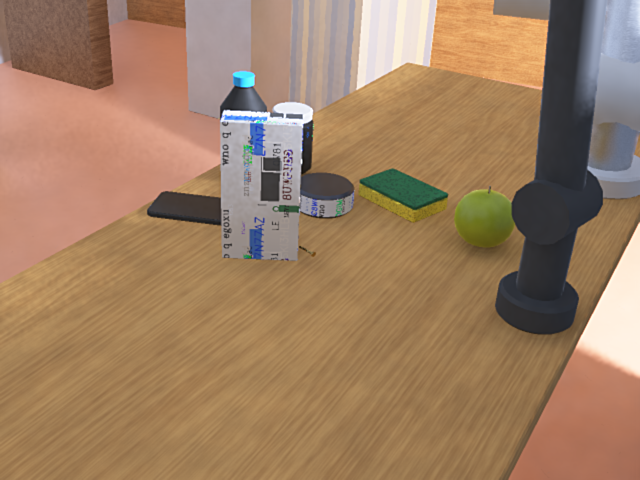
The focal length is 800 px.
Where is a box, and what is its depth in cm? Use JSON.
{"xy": [260, 184], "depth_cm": 94.5}
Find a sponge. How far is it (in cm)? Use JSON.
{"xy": [403, 195], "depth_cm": 111.8}
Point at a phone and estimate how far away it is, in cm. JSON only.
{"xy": [186, 208], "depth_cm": 109.0}
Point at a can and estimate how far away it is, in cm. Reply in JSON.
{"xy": [326, 195], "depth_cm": 108.5}
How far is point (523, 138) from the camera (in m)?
1.405
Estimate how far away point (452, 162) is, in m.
1.296
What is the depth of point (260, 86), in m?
3.081
